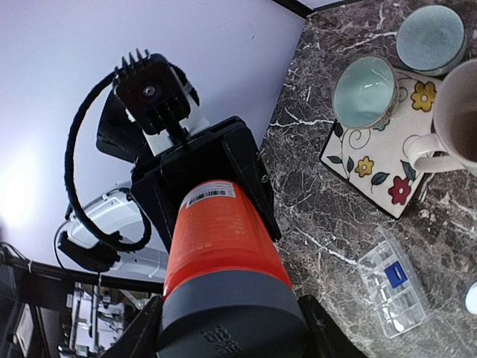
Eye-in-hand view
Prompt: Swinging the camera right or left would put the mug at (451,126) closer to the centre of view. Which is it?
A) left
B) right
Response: B) right

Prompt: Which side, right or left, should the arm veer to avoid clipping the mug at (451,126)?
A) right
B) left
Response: B) left

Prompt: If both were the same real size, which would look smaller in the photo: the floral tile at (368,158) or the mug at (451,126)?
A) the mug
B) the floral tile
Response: B) the floral tile

